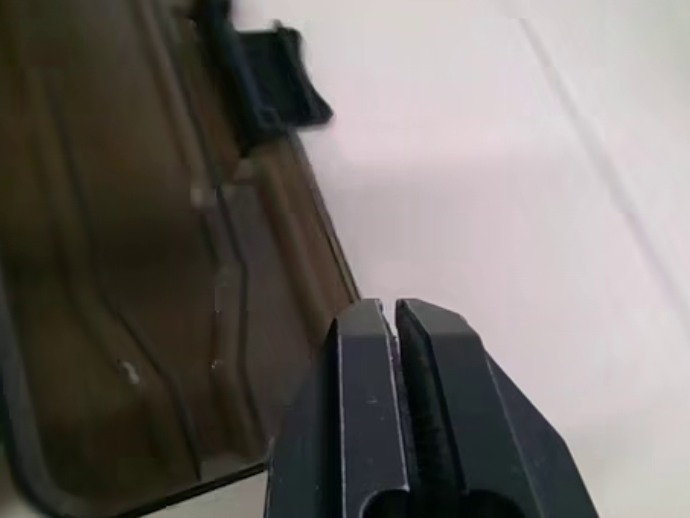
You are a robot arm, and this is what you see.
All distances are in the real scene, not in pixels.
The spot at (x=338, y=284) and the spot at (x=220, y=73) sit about 72 mm from each other.
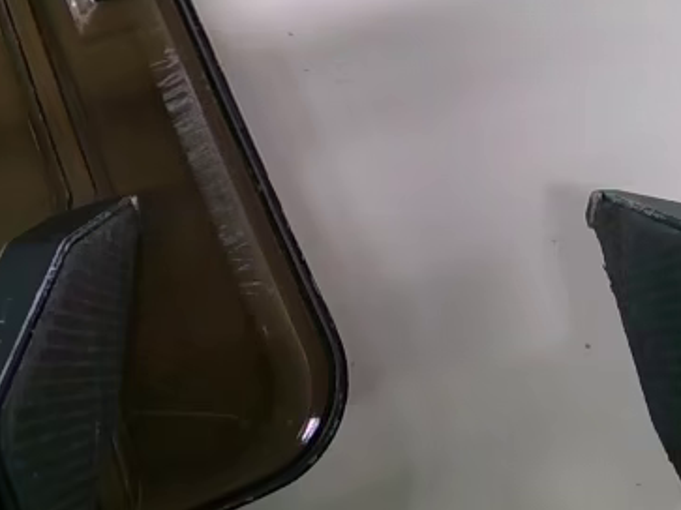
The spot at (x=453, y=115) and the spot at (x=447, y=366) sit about 42 mm from each other.
